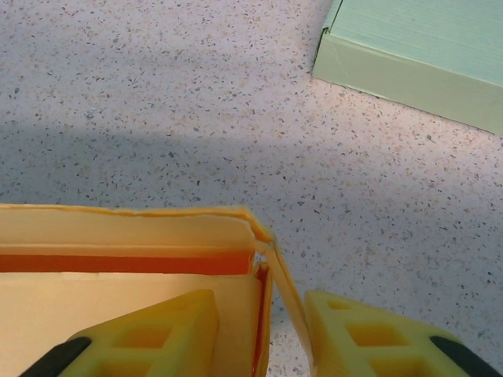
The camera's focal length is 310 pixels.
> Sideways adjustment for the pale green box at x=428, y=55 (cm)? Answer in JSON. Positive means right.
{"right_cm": 11.3}
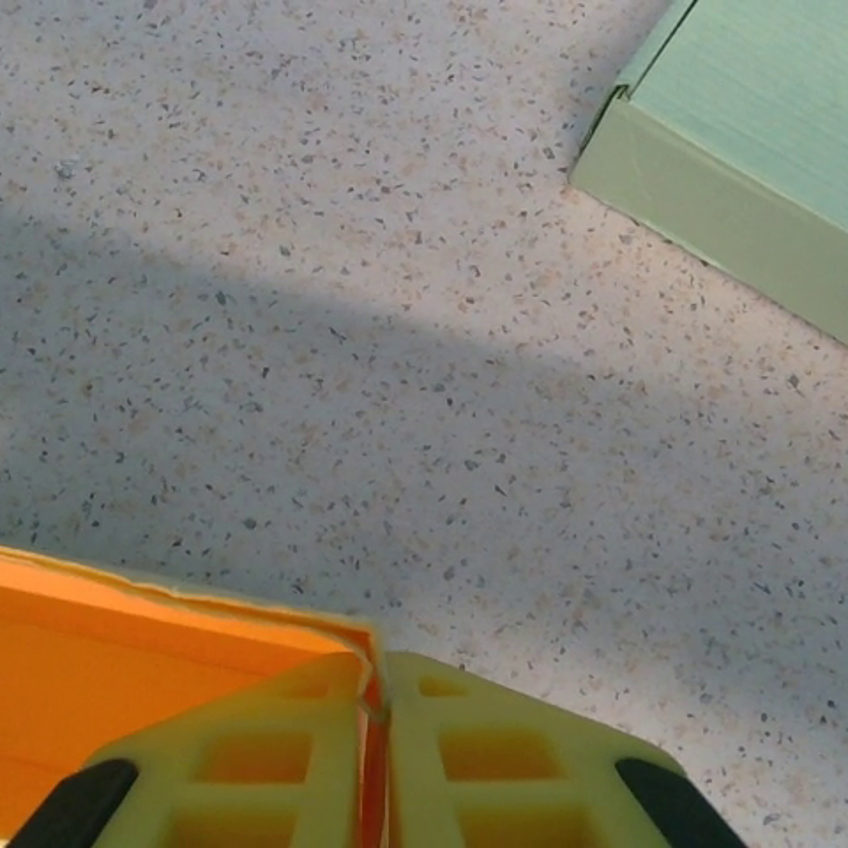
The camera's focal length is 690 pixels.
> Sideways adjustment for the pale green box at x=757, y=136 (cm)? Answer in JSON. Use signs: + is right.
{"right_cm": 11.2}
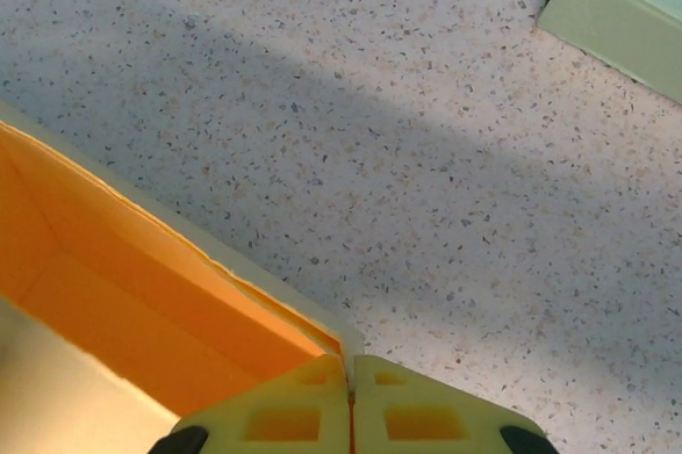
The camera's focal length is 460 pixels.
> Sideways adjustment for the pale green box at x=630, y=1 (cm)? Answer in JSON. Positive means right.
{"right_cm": 11.4}
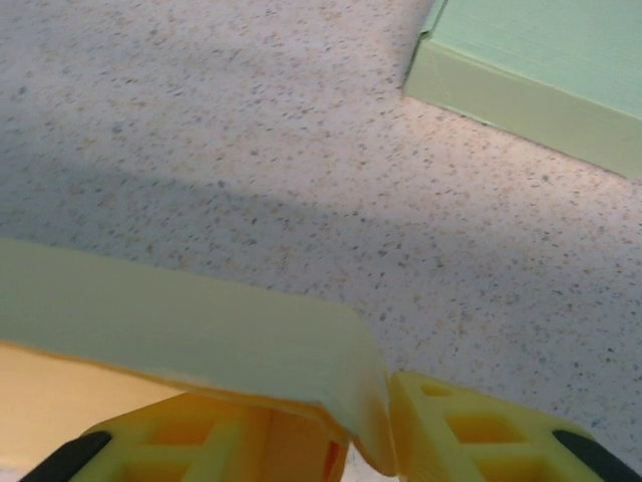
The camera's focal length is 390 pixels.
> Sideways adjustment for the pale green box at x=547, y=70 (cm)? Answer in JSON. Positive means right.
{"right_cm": 11.6}
